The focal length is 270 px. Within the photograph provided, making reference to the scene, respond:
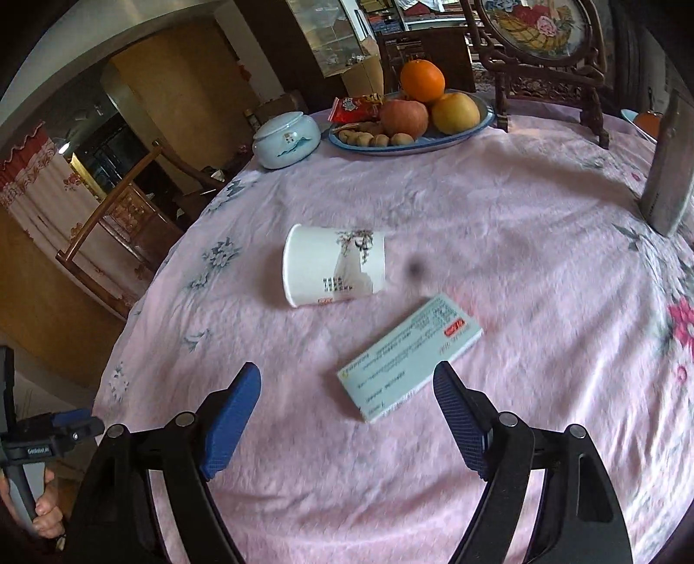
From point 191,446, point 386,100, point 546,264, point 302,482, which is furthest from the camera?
point 386,100

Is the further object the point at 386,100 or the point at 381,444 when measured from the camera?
the point at 386,100

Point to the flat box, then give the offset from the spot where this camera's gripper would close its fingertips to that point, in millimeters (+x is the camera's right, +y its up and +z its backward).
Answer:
(410, 357), offset (41, -5, -48)

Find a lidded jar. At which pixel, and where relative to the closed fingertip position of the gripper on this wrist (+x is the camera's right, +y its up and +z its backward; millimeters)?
[286,139], offset (-113, 318, -284)

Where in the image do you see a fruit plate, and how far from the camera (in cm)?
(486, 119), 31.6 cm

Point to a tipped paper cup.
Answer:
(334, 271)

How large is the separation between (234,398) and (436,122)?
438 millimetres

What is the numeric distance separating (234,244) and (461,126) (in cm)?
38.5

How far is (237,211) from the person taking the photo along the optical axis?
420 millimetres

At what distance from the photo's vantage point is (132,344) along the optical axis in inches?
12.25

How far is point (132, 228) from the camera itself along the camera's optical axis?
2.147 feet

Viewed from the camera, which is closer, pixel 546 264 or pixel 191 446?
pixel 191 446

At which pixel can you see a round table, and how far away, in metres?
(542,269), 0.185 metres

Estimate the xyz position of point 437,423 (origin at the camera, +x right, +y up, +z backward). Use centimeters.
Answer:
(5.9, -8.5, -15.9)

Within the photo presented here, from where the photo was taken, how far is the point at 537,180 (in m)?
0.241

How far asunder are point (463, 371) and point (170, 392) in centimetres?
30.8

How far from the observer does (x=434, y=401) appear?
0.550 ft

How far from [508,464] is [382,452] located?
126 mm

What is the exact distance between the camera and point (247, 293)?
29.0cm

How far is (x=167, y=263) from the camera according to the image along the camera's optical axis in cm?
38.2

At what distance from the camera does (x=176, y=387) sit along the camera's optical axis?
0.250m

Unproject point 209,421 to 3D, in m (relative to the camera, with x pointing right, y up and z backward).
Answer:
(-0.046, -0.041, -0.073)
